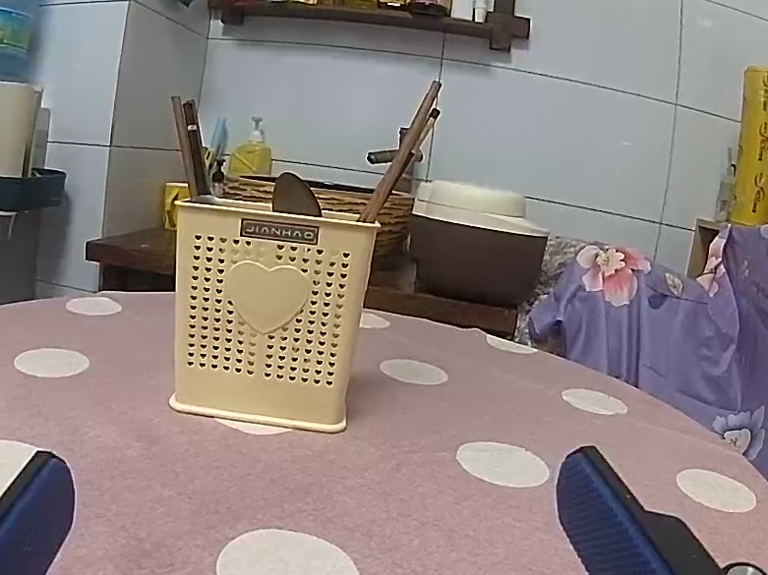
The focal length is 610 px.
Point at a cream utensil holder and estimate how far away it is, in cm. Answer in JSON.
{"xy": [267, 305], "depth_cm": 42.1}
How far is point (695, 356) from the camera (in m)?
0.882
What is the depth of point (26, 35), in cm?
103.9
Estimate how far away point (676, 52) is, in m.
1.217
